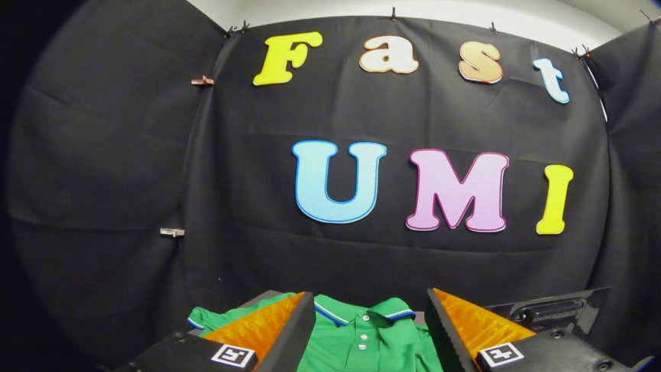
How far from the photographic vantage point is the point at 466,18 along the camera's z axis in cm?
82.4

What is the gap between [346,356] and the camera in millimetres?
202

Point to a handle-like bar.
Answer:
(550,310)

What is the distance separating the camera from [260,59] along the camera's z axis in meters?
0.939

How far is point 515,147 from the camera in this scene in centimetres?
73.0

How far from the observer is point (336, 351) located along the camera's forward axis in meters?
0.210

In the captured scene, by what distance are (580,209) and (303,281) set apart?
3.831ft

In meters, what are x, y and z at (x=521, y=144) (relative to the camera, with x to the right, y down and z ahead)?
(0.700, -0.184, 0.725)

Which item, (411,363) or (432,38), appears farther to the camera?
(432,38)

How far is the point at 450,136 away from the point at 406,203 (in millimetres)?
312

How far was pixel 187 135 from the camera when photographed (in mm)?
891

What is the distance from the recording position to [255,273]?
0.870m

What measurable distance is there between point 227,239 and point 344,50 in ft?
3.177

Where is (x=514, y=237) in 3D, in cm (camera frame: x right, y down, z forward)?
(64.5, 21.3, 70.0)

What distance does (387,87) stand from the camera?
0.839 meters

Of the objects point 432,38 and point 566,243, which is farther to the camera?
point 432,38

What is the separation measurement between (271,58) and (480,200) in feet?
3.440

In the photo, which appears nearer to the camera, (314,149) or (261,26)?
(314,149)

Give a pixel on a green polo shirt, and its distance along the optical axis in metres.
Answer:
(367, 369), 0.178 metres
